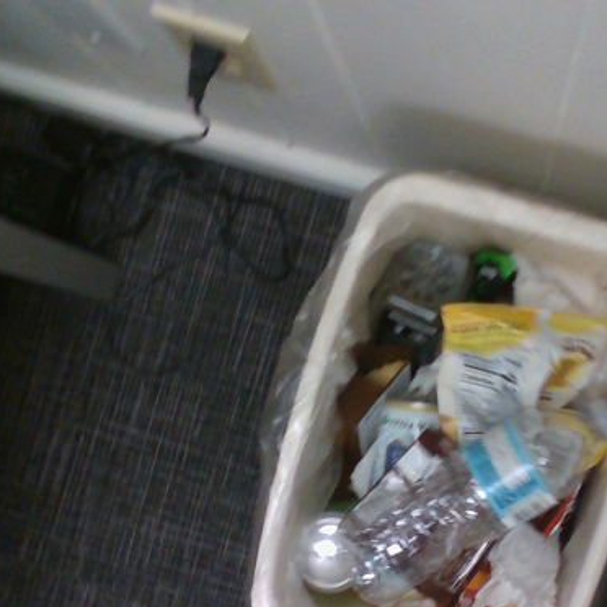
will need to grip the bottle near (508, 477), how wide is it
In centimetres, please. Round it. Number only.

6

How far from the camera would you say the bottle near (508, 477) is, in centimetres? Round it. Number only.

69

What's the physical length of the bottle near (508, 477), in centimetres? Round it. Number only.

18

